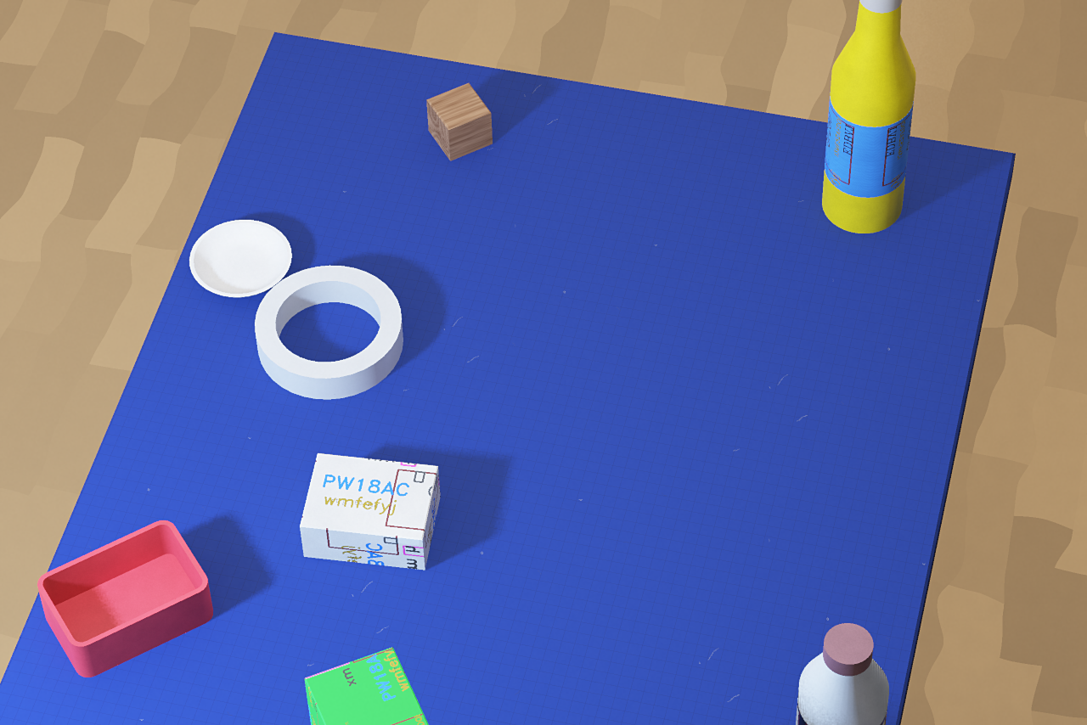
Measured point to point, the tray at <126, 598> and the roll of tape at <340, 372> are 0.23 m apart.
Width-wise, the tray at <126, 598> comes in at 0.11 m.
The bowl at <240, 258> lies at a distance from the bottle at <843, 682> of about 0.63 m.
The roll of tape at <340, 372> measures 0.10 m across.
